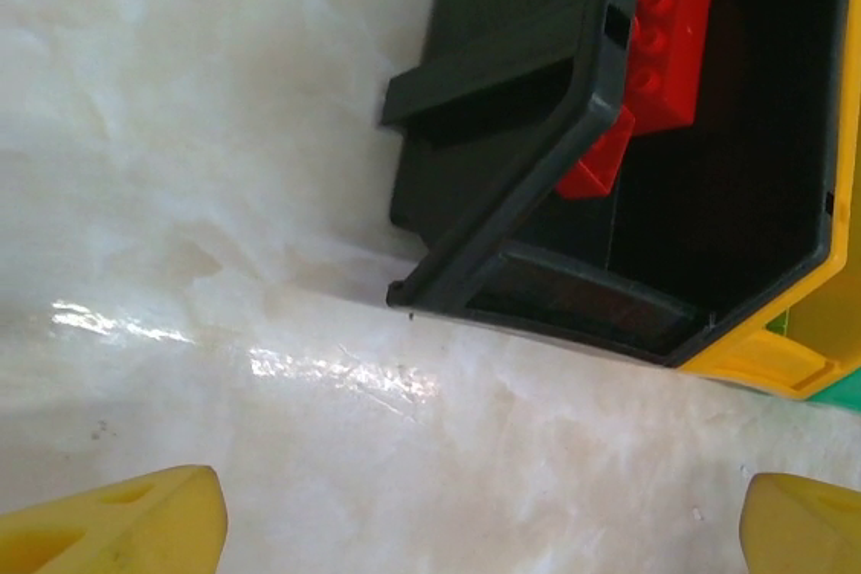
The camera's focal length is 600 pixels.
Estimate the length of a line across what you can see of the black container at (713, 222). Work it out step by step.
Actual size ≈ 13.4 cm
Opposite edges: (384, 108), (836, 143)
Size in pixels = √((836 - 384)² + (143 - 108)²) = 453 px
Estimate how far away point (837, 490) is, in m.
0.08
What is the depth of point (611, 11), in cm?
11.2
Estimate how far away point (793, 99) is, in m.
0.19
